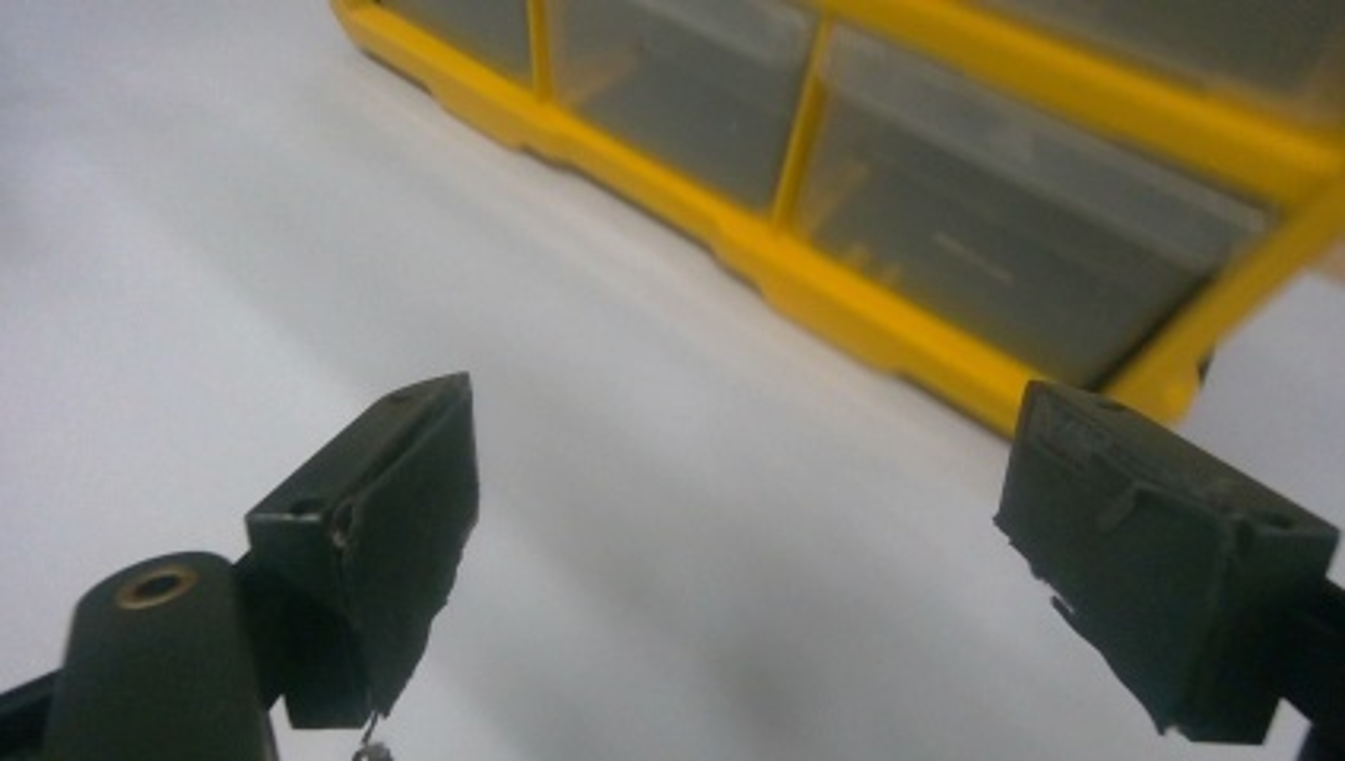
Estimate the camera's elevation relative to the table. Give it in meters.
0.199
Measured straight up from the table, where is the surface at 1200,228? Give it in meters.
0.097
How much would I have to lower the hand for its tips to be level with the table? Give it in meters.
0.105
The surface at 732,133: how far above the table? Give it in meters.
0.054
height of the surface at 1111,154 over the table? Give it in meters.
0.103
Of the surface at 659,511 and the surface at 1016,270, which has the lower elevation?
surface at 659,511
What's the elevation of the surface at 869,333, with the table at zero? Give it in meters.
0.018
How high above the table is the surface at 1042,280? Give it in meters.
0.059
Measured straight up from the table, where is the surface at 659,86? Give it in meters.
0.057
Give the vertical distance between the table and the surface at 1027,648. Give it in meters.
0.000
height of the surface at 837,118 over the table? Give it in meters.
0.078
